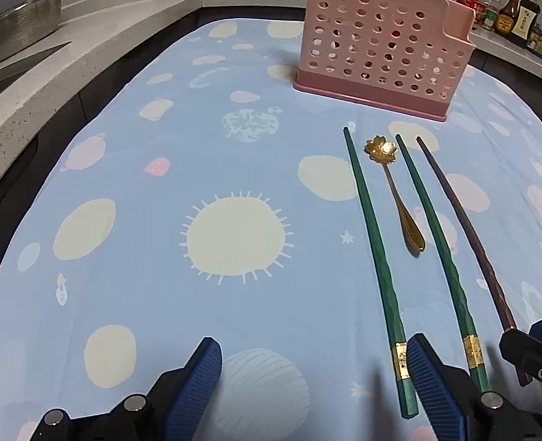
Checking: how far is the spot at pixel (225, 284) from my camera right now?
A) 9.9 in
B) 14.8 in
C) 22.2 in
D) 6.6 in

D)

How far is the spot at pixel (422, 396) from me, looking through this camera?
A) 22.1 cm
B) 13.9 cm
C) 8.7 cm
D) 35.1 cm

C)

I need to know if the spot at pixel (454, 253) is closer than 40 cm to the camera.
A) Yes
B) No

A)

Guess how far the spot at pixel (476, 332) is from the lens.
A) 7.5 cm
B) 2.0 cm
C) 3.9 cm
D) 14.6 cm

D)

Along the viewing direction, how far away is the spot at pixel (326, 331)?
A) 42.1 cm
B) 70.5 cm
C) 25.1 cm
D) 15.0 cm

D)

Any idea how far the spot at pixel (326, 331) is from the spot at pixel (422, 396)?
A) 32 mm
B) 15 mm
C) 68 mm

C)

